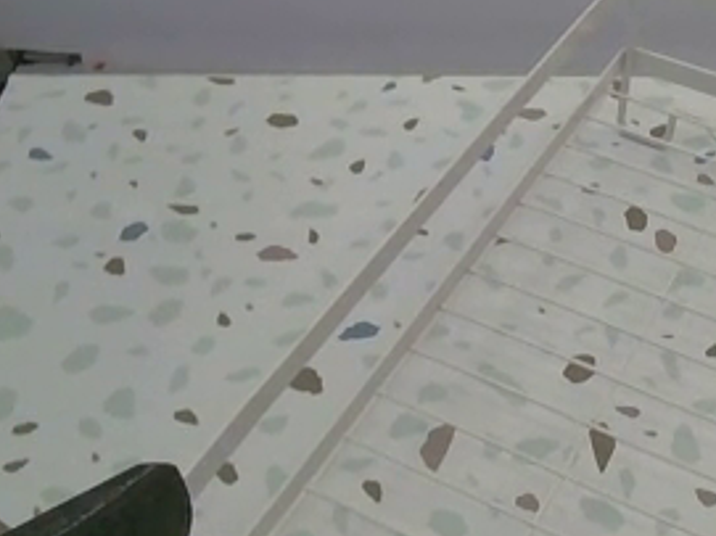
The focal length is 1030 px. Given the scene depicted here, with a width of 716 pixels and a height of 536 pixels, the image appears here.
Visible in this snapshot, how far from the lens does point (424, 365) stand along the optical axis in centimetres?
49.7

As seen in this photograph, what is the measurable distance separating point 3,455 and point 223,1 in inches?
13.06

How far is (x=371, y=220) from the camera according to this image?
0.571m

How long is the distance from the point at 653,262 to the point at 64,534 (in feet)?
1.486

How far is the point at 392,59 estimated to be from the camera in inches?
27.51

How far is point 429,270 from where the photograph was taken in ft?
1.776

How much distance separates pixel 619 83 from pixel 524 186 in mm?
128

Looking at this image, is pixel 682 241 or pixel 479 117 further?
pixel 479 117

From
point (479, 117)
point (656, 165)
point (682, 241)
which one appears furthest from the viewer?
point (479, 117)

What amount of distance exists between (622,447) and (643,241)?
0.136 metres

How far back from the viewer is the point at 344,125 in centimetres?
63.3

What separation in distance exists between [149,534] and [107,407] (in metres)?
0.369

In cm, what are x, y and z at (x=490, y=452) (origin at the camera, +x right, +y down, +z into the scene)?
(6.0, 8.3, 45.7)

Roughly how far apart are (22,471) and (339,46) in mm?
350

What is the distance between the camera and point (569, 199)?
1.869 feet

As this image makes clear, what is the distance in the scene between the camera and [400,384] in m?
0.491

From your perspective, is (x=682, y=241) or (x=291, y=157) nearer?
(x=682, y=241)

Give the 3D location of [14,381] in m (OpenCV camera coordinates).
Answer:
(-0.158, 0.054, 0.514)

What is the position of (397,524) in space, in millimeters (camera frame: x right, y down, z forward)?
(17, 109, 436)

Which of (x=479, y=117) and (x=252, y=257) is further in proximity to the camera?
(x=479, y=117)

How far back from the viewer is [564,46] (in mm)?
489

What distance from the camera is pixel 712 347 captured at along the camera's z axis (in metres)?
0.486

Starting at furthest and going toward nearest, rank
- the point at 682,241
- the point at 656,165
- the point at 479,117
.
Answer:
1. the point at 479,117
2. the point at 656,165
3. the point at 682,241
